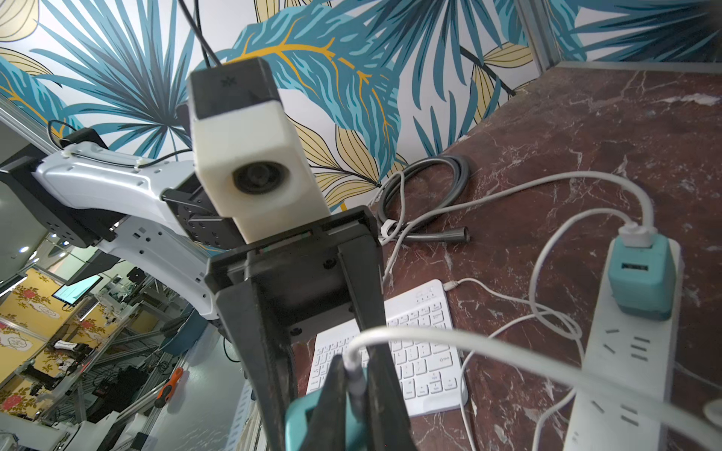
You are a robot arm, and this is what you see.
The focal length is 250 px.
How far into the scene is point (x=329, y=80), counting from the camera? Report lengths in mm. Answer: Around 582 mm
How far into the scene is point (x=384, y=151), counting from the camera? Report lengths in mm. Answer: Around 671 mm
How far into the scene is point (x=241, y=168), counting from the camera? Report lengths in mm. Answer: Around 82 mm
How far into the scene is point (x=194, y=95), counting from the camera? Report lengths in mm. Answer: Around 87 mm
